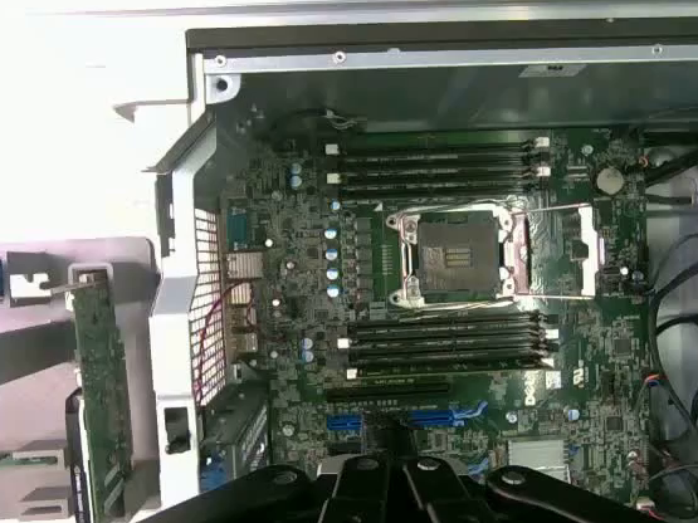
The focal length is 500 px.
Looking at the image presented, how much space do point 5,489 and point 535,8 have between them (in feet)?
1.53

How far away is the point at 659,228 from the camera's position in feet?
1.21

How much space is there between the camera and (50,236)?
380mm

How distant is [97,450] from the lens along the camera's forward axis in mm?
304

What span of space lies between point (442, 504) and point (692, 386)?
1.265 feet

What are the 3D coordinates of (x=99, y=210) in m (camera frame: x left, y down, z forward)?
(0.188, -0.038, 0.380)

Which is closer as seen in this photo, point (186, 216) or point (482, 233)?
point (186, 216)

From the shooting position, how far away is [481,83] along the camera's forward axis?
25.2 cm

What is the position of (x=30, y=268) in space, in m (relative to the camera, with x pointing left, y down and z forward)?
(0.223, 0.005, 0.352)

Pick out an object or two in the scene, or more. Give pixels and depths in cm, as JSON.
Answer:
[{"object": "gpu", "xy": [101, 389], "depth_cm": 31.4}, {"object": "motherboard", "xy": [468, 282], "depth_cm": 35.6}]

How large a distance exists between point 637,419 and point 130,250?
1.312 feet

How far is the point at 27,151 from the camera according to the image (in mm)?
380

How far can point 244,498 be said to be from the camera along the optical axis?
92 mm

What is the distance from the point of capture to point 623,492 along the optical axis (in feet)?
1.18

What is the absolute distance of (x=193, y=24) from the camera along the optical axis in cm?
20.7

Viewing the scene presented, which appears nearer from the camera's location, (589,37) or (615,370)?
(589,37)

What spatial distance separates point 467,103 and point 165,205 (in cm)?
18.1

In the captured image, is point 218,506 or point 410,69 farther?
point 410,69
